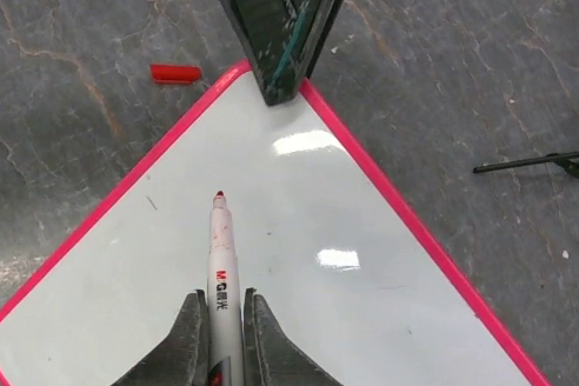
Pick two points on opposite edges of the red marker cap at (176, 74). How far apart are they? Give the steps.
Real size ≈ 4.3 cm
Opposite edges: (150, 73), (201, 76)
Size in pixels = √((201 - 150)² + (76 - 73)²) = 51 px
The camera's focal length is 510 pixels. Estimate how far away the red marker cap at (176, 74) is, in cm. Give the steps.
Depth = focal length × real size / size in pixels = 510 × 4.3 / 51 = 43.0 cm
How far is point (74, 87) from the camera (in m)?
0.42
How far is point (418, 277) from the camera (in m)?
0.22
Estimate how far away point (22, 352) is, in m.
0.33
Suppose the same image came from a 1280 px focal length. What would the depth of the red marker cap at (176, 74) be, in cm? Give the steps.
Depth = focal length × real size / size in pixels = 1280 × 4.3 / 51 = 107.9 cm
